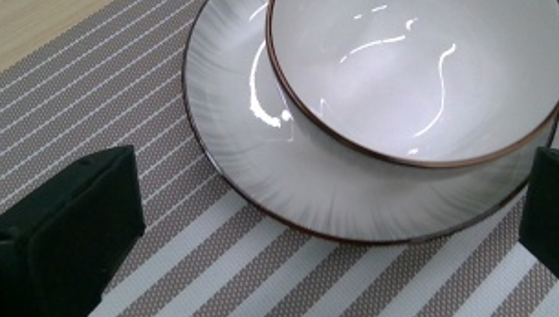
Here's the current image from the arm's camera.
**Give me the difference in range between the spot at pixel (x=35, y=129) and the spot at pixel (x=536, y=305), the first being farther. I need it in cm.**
about 5.0 cm

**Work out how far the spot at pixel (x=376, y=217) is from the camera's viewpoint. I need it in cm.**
about 17.8 cm

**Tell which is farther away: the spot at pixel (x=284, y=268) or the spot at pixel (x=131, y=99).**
the spot at pixel (x=131, y=99)

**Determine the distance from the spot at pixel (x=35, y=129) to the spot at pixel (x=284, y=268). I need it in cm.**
about 15.9 cm

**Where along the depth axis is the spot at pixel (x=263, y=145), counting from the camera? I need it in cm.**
about 20.2 cm

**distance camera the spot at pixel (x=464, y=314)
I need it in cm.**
about 17.7 cm

